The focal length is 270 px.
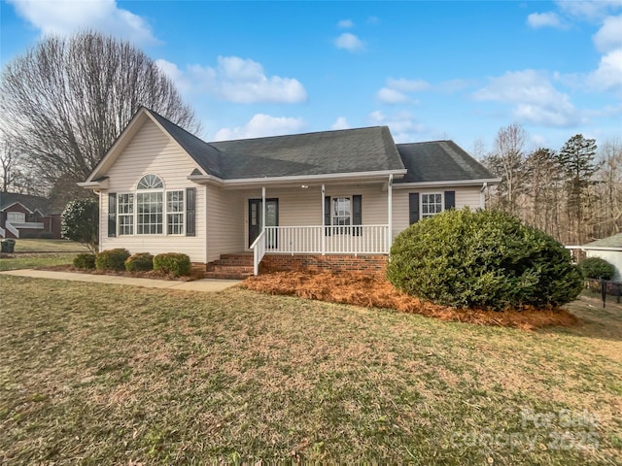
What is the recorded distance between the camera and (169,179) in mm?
9984

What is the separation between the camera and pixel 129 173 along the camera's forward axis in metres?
10.4

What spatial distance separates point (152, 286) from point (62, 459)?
609cm

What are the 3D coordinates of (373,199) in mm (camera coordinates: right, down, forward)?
(2500, -1337, 10844)

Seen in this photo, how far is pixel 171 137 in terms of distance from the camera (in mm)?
9703

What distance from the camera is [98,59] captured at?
18.7 metres

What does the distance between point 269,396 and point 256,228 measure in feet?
30.9

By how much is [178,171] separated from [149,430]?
929 centimetres

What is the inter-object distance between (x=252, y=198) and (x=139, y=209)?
427 cm

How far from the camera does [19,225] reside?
34531 mm

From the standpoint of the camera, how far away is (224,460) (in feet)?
6.40

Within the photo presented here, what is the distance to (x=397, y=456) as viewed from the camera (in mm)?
1989

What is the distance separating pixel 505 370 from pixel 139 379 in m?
4.26

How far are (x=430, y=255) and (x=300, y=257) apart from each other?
16.2 ft

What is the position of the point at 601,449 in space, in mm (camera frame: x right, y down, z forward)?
(2248, 1683, 2107)

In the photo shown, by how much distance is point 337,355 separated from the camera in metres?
3.57

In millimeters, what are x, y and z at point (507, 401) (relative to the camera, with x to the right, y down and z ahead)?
(1942, 1664, 2684)

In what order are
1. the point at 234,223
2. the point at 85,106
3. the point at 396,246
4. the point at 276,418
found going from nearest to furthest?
the point at 276,418 < the point at 396,246 < the point at 234,223 < the point at 85,106

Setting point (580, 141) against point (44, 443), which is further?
point (580, 141)

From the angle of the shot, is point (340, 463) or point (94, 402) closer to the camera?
point (340, 463)

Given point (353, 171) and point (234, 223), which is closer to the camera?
point (353, 171)

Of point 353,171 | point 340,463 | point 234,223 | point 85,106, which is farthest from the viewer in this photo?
point 85,106

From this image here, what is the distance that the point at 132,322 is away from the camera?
464cm
